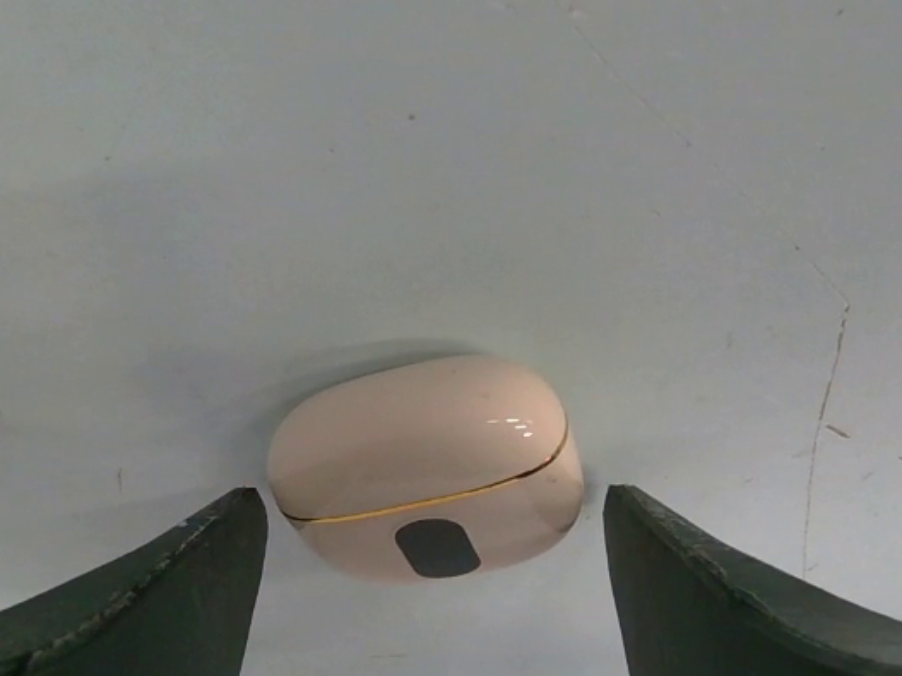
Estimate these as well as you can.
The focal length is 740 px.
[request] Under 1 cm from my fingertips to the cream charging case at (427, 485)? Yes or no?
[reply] no
